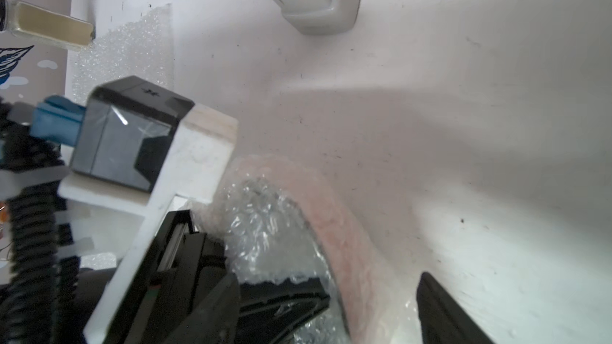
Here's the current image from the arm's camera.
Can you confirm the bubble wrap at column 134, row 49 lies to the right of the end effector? no
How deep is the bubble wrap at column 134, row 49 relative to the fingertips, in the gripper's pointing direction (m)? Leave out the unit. 0.282
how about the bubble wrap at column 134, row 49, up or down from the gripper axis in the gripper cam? up
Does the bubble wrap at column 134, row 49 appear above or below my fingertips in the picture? above
